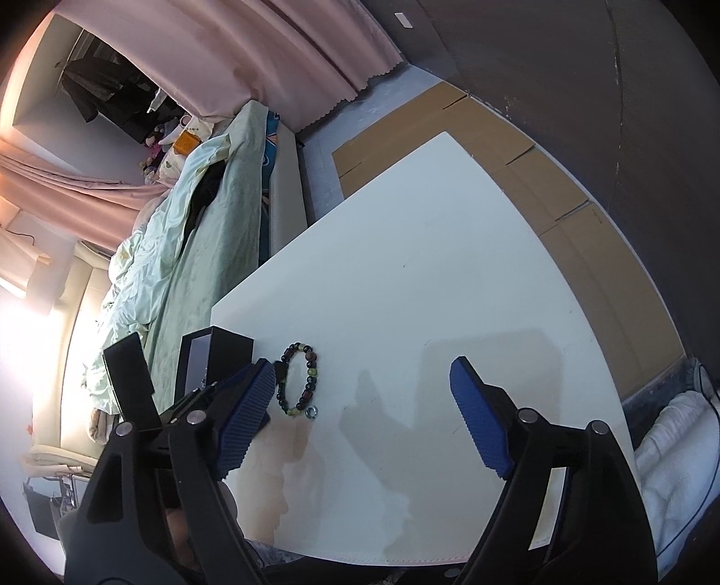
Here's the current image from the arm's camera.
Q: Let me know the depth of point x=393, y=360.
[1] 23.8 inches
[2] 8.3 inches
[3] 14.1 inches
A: 2
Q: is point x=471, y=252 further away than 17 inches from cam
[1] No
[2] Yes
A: 1
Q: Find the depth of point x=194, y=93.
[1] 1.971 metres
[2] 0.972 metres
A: 2
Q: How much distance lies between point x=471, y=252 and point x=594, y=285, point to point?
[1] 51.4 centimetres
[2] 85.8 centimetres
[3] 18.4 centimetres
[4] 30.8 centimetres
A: 1
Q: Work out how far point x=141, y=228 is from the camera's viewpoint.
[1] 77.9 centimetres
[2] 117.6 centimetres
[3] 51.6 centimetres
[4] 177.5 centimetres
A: 2
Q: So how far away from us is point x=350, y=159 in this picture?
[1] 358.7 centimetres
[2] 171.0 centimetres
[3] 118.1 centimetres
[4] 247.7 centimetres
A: 3
